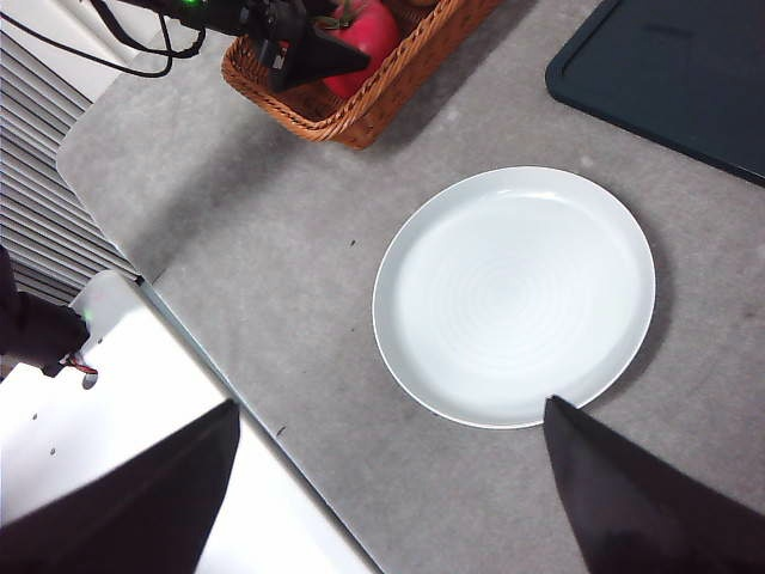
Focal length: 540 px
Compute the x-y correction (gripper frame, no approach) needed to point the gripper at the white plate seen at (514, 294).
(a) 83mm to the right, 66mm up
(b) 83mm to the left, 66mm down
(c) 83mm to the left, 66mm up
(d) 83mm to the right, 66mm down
(d)
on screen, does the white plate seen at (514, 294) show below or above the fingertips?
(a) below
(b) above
(b)
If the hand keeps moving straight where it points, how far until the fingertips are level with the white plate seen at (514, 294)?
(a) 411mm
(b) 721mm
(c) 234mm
(c)
